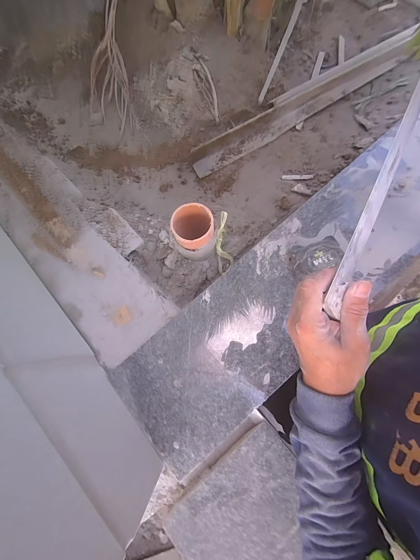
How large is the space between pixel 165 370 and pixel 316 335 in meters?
0.279

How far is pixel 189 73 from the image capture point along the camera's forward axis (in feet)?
2.045

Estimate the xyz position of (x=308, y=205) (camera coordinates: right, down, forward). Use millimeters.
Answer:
(197, -147, 490)

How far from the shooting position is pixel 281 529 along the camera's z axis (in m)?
0.332

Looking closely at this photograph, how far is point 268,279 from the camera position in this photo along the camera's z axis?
44.2cm

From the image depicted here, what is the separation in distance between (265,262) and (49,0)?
0.959m

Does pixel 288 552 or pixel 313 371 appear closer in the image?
pixel 313 371

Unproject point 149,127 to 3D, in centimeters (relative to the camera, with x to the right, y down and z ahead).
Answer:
(-17.3, -42.4, 68.1)

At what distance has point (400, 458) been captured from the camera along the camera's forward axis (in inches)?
7.15

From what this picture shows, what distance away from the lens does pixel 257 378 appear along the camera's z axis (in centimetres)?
38.6

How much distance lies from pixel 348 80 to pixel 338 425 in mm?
873

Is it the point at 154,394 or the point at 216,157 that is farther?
the point at 216,157

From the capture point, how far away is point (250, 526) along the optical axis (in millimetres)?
332

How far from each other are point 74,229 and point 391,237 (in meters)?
0.638

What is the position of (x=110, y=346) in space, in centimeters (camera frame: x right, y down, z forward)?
(-19.4, 13.0, 43.9)

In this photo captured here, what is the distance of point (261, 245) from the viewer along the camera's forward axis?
469mm

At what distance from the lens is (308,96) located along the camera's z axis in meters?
0.663

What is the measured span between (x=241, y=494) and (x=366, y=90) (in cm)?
100.7

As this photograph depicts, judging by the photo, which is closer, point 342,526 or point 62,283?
point 342,526

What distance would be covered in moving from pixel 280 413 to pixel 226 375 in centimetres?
26.0

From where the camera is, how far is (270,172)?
642mm

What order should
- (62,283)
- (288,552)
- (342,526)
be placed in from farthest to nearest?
(62,283) > (288,552) > (342,526)

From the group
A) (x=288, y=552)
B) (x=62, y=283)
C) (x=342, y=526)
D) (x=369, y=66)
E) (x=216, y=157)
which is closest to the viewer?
(x=342, y=526)
